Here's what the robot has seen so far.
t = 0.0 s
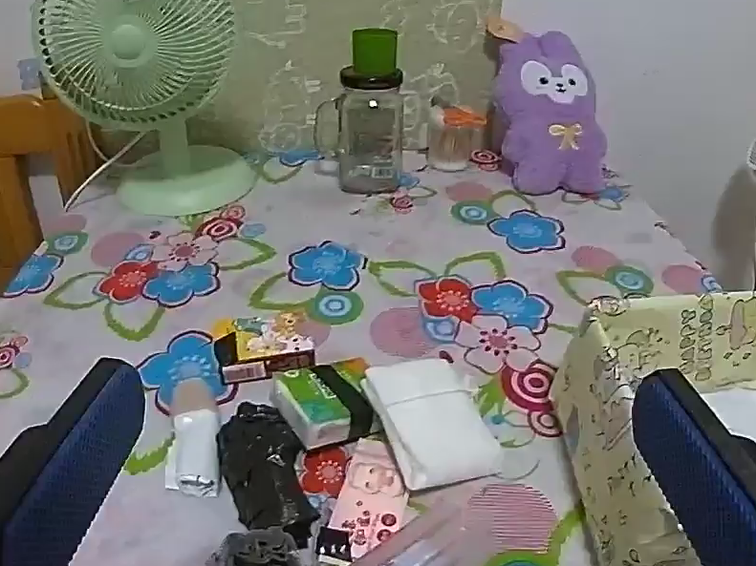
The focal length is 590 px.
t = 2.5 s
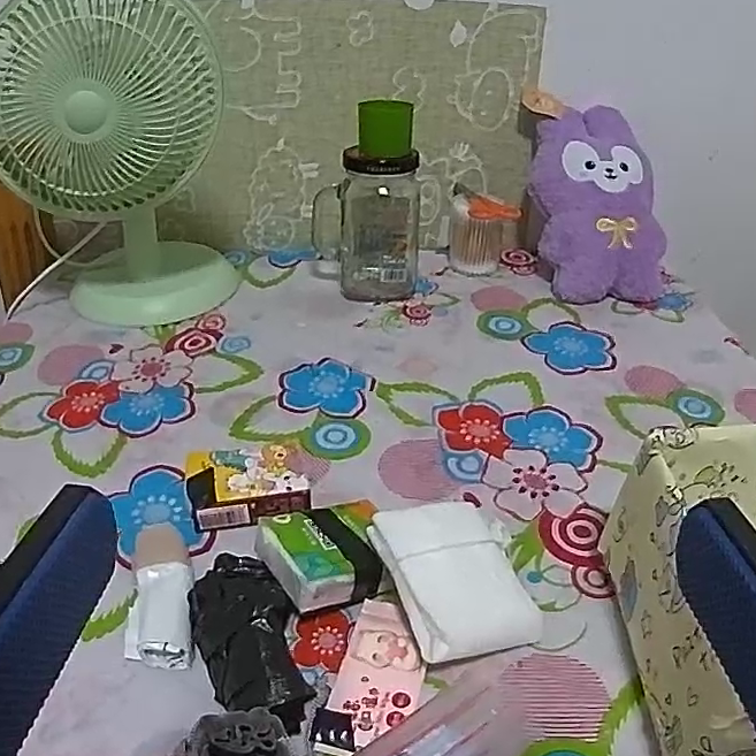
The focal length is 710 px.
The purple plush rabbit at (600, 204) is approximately 139 mm in width.
